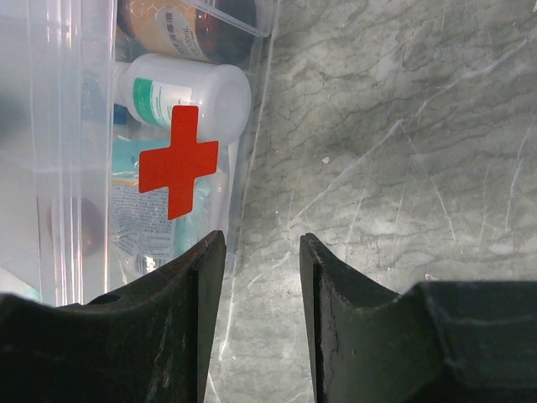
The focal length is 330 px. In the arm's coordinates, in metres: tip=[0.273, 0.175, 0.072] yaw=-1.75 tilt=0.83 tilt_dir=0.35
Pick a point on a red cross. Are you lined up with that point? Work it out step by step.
Red cross: pixel (172, 167)
Going straight down, the gripper lands at: (319, 209)
Error right in the picture ≈ -0.048 m
Error up in the picture ≈ 0.029 m
Picture right, in the arm's axes = (cos(yaw), sin(yaw)) = (cos(-1.75), sin(-1.75)) = (-0.178, -0.984)
Picture up, in the arm's axes = (-sin(yaw), cos(yaw)) = (0.984, -0.178)
Move = error right * picture right + error up * picture up = -0.048 * (-0.178, -0.984) + 0.029 * (0.984, -0.178) = (0.037, 0.042) m
New position = tip + move = (0.273, 0.175) + (0.037, 0.042) = (0.310, 0.217) m
Length of the move = sqrt(0.037^2 + 0.042^2) = 0.056 m
Lined up (within 0.02 m)? 0.056 >= 0.02, so no
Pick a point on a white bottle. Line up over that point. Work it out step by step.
White bottle: pixel (155, 83)
Going straight down, the gripper lands at: (319, 209)
Error right in the picture ≈ -0.081 m
Error up in the picture ≈ 0.074 m
Picture right, in the arm's axes = (cos(yaw), sin(yaw)) = (cos(-1.75), sin(-1.75)) = (-0.178, -0.984)
Picture up, in the arm's axes = (-sin(yaw), cos(yaw)) = (0.984, -0.178)
Move = error right * picture right + error up * picture up = -0.081 * (-0.178, -0.984) + 0.074 * (0.984, -0.178) = (0.087, 0.067) m
New position = tip + move = (0.273, 0.175) + (0.087, 0.067) = (0.360, 0.242) m
Length of the move = sqrt(0.087^2 + 0.067^2) = 0.110 m
Lined up before the move (within 0.02 m)? 0.110 >= 0.02, so no
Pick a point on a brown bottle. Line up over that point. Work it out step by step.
Brown bottle: pixel (169, 27)
Going straight down, the gripper lands at: (319, 209)
Error right in the picture ≈ -0.070 m
Error up in the picture ≈ 0.102 m
Picture right, in the arm's axes = (cos(yaw), sin(yaw)) = (cos(-1.75), sin(-1.75)) = (-0.178, -0.984)
Picture up, in the arm's axes = (-sin(yaw), cos(yaw)) = (0.984, -0.178)
Move = error right * picture right + error up * picture up = -0.070 * (-0.178, -0.984) + 0.102 * (0.984, -0.178) = (0.113, 0.051) m
New position = tip + move = (0.273, 0.175) + (0.113, 0.051) = (0.386, 0.226) m
Length of the move = sqrt(0.113^2 + 0.051^2) = 0.124 m
Lined up before the move (within 0.02 m)? 0.124 >= 0.02, so no
